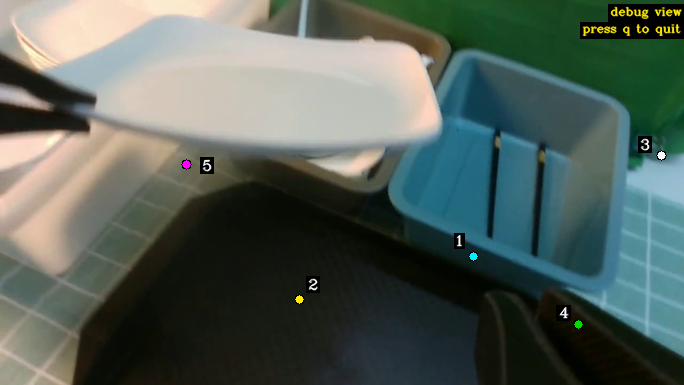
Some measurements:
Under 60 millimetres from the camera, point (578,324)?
nope
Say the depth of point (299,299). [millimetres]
approximately 501 millimetres
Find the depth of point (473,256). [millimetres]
approximately 504 millimetres
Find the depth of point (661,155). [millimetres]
approximately 692 millimetres
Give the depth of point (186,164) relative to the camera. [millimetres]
approximately 598 millimetres
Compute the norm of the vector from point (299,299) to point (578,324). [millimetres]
approximately 426 millimetres
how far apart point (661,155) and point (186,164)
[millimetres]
approximately 650 millimetres
